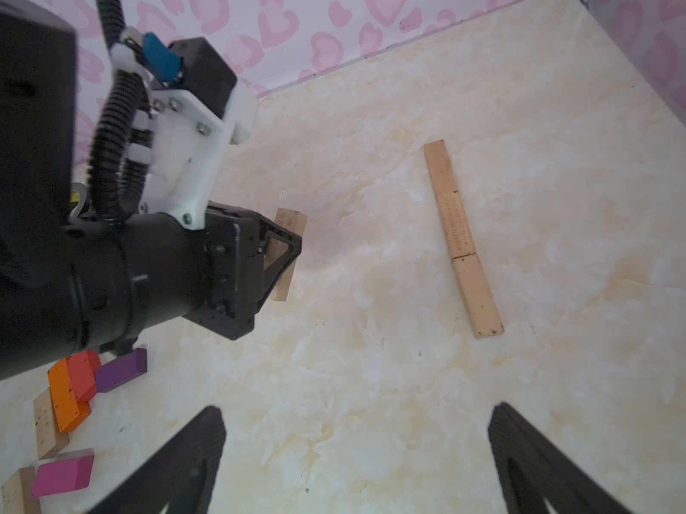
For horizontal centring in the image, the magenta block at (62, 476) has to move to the right.
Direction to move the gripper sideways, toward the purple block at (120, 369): left.
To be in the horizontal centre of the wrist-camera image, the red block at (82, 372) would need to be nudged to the right.
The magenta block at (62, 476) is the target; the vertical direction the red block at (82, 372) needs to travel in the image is down.
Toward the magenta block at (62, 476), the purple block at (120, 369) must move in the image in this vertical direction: down.
